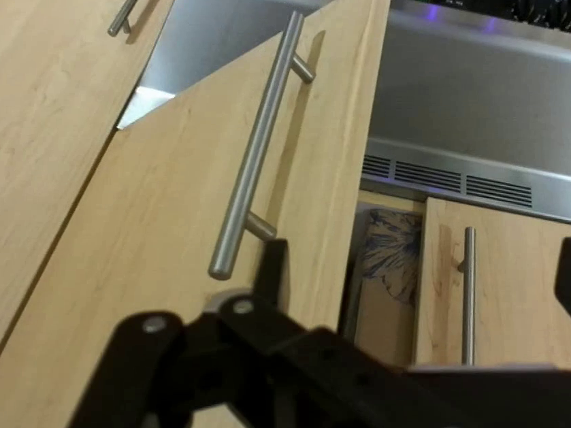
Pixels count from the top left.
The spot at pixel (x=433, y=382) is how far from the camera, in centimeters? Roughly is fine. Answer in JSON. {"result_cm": 9}
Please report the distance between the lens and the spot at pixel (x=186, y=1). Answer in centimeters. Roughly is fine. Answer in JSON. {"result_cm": 56}
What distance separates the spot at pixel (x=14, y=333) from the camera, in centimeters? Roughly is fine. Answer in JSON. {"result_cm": 48}
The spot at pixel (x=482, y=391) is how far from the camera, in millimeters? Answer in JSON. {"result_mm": 88}
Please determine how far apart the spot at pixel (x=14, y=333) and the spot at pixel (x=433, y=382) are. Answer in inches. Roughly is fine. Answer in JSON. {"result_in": 19}
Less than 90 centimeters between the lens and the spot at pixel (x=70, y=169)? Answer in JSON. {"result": true}
